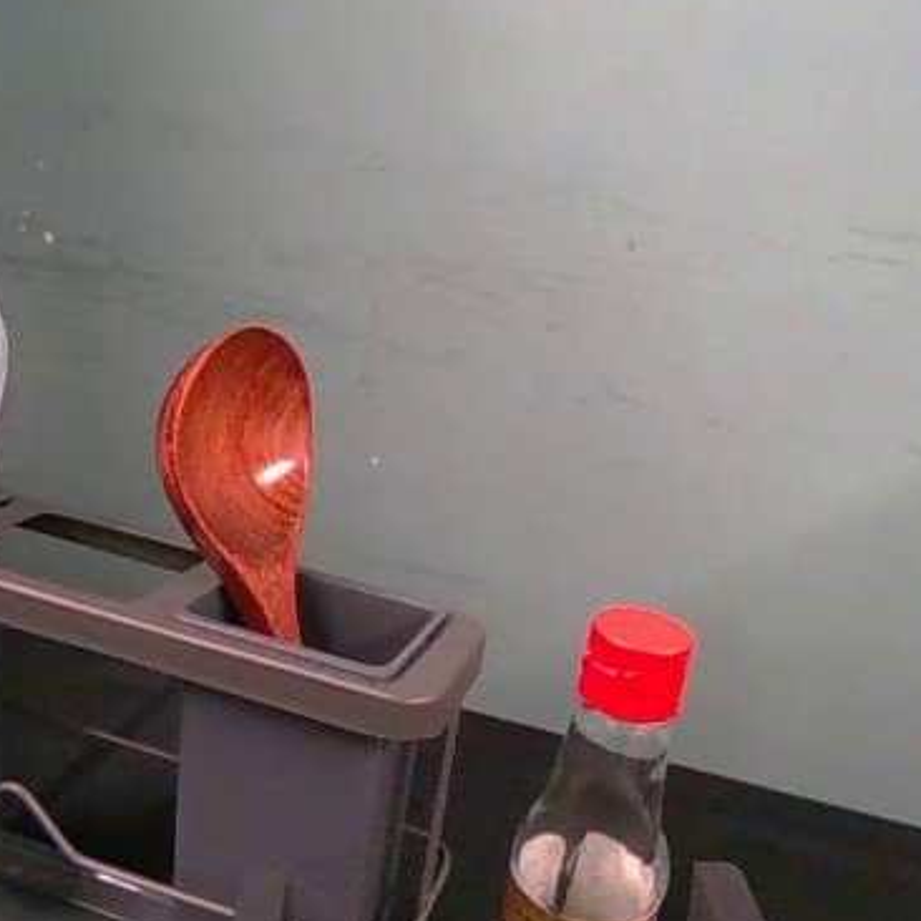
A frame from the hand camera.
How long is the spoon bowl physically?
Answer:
73 mm
